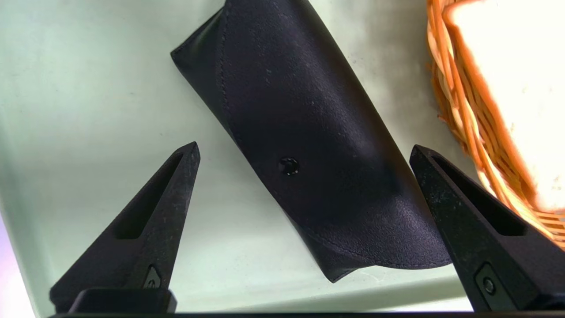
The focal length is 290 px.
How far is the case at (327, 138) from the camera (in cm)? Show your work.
True span ≈ 6.5 cm
Edges: (264, 184), (373, 106)
Apparent span = √((373 - 264)² + (184 - 106)²) = 134 px
Depth = focal length · true span / apparent span = 290 · 6.5 / 134 = 14.1 cm
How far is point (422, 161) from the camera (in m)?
0.109
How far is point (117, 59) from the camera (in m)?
0.160
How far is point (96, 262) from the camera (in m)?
0.066
